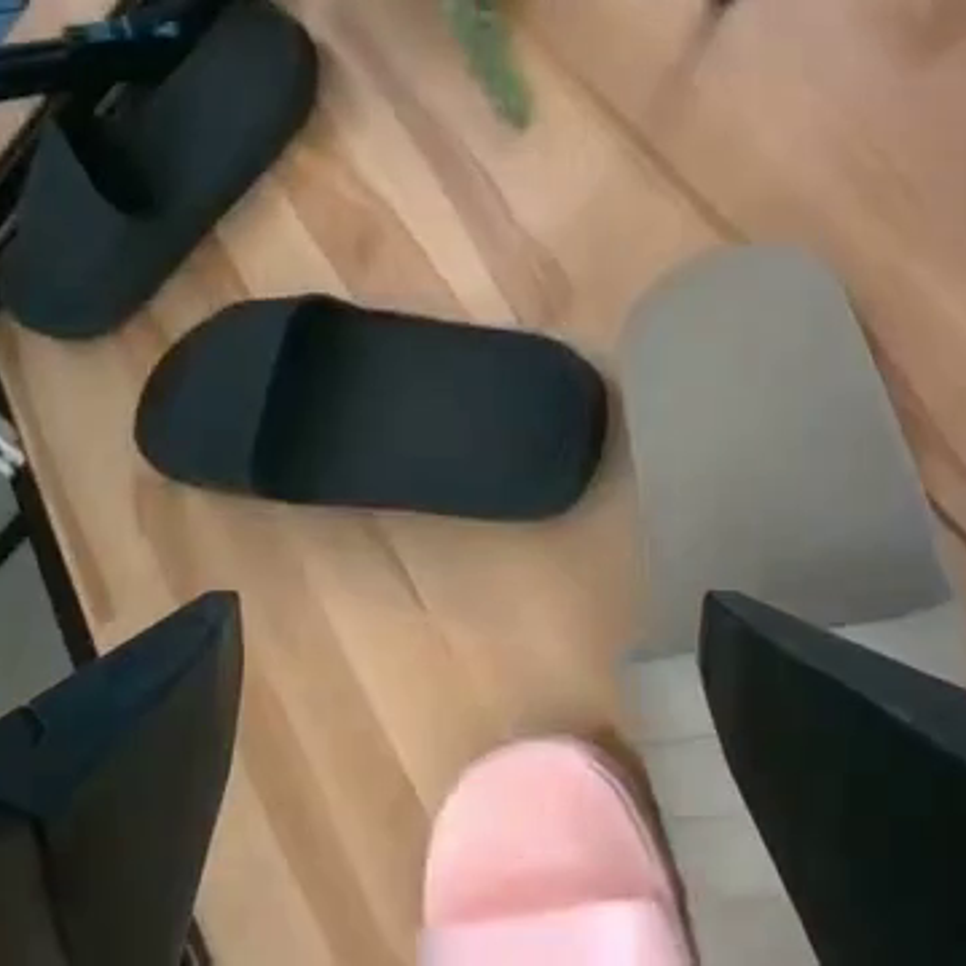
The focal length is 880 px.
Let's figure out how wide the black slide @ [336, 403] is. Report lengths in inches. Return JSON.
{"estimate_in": 3.3}
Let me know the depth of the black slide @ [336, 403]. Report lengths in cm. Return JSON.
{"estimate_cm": 38.3}
